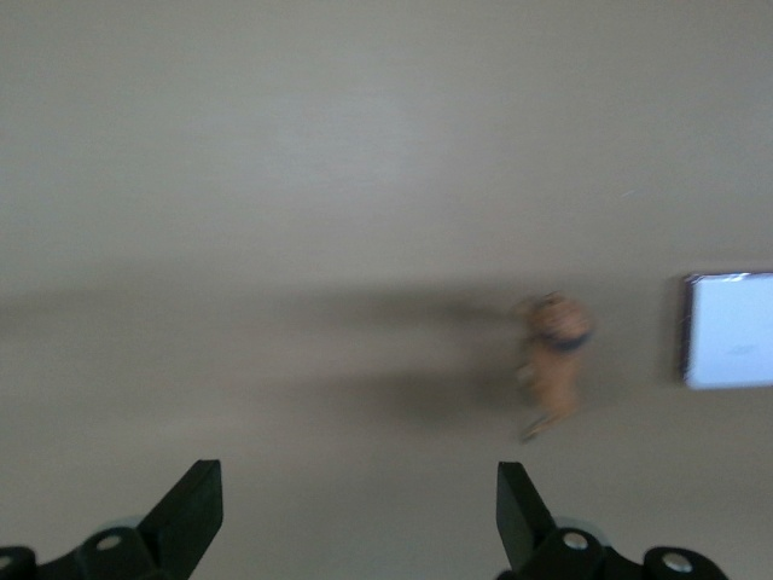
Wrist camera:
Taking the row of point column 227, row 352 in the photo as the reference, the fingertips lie below it.
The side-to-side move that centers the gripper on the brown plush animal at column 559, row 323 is 0.119 metres to the right.
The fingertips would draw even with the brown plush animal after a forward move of 0.140 metres.
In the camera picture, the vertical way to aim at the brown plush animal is up.
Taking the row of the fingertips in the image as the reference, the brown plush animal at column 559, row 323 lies above it.
